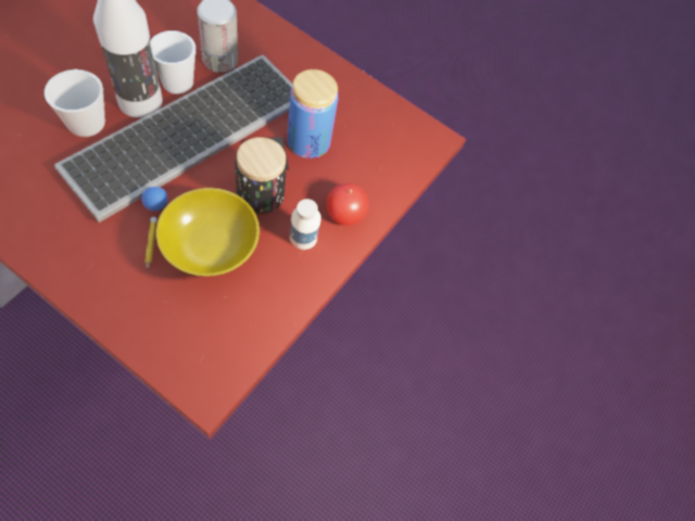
What is the direct line distance between the bottle seen at (304, 225) and the keyboard seen at (176, 137), in centimetres? Answer in a sentence. Measured in 3D, the distance from the bottle seen at (304, 225) to the keyboard seen at (176, 137) is 29.9 cm.
Is the bottle seen at (304, 225) less than 70 cm from the camera? Write 1 for yes and 0 for no. 0
Please report the distance between the lens and the jar seen at (312, 113). Answer in centimetres. Answer in a sentence. Seen from the camera, the jar seen at (312, 113) lies at a depth of 98.0 cm.
Compute the depth of the bowl seen at (207, 231) in camera coordinates. Answer in centimetres. Answer in a sentence. The image puts the bowl seen at (207, 231) at a depth of 99.5 cm.
